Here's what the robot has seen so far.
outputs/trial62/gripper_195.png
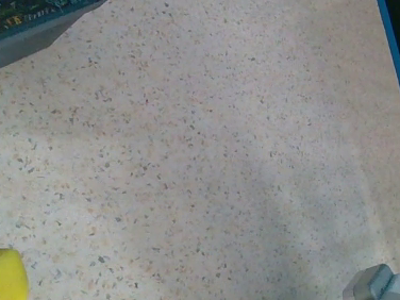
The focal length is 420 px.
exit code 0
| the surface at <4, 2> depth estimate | 169 mm |
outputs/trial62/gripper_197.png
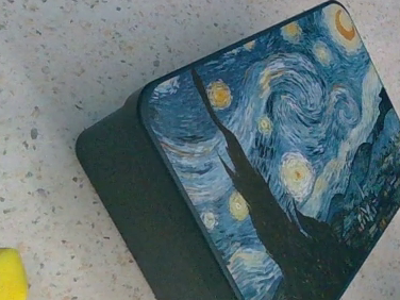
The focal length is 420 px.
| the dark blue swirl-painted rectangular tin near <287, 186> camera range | 190 mm |
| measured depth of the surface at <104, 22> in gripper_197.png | 238 mm |
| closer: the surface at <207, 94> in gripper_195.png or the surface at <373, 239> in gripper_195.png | the surface at <207, 94> in gripper_195.png |
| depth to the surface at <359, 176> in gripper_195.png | 503 mm |
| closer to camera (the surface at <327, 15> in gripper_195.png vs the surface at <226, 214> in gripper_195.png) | the surface at <226, 214> in gripper_195.png |
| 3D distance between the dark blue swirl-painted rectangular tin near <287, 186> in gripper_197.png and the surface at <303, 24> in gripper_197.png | 93 mm |
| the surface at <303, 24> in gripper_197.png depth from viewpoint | 222 mm |
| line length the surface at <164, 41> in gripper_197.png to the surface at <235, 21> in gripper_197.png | 70 mm |
